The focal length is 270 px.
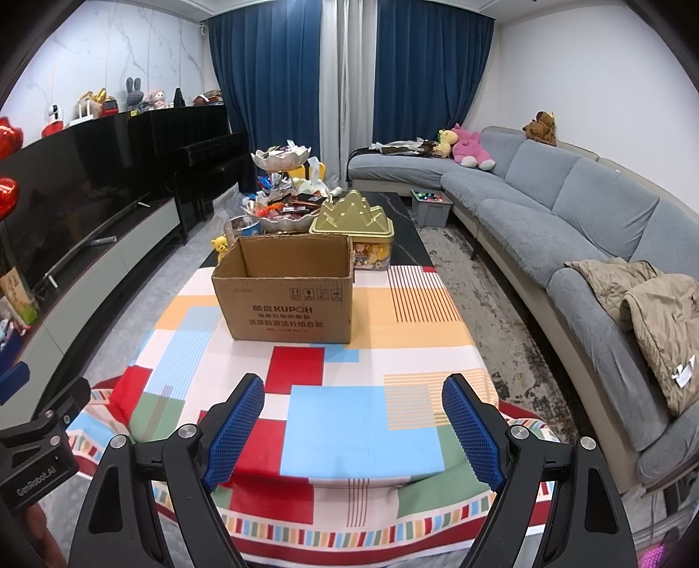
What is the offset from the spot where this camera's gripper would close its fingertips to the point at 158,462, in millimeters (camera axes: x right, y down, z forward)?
(-63, 15, -73)

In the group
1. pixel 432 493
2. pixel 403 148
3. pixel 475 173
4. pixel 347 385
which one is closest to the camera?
pixel 432 493

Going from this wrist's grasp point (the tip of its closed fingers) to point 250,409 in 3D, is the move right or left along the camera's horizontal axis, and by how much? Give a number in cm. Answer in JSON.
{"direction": "left", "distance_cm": 4.2}

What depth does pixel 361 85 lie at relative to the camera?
82.23 inches

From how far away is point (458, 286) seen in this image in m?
1.316

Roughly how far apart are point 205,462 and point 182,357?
1.607 ft

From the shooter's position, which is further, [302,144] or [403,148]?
[302,144]

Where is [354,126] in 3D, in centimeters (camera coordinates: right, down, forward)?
(1.0, -180.3, 237.8)

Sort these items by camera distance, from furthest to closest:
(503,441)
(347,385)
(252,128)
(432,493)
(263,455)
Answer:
(252,128)
(347,385)
(263,455)
(432,493)
(503,441)

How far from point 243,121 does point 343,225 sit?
102.35 inches

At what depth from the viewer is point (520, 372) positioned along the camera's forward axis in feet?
2.881

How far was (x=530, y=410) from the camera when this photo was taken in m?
0.749

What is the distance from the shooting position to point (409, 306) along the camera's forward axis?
0.578m

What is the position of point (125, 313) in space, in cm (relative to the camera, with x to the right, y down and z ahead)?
(-131.2, 7.0, 113.4)

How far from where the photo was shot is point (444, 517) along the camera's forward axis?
23.2 cm

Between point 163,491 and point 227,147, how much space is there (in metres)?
2.550

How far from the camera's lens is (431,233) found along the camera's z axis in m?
1.807

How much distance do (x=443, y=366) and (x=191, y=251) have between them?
6.100 ft

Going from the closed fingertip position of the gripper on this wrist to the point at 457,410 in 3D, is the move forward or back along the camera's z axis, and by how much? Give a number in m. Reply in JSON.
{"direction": "back", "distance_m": 0.034}

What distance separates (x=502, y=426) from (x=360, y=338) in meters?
0.433

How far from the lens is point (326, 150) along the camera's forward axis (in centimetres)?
246.5

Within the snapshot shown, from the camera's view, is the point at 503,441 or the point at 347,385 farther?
the point at 347,385

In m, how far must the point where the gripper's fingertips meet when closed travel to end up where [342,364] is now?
0.335

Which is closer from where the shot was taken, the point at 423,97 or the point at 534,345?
the point at 534,345

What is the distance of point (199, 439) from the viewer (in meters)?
0.068

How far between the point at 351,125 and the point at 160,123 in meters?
1.854

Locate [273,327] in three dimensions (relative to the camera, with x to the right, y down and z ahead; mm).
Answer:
(-143, 48, 463)
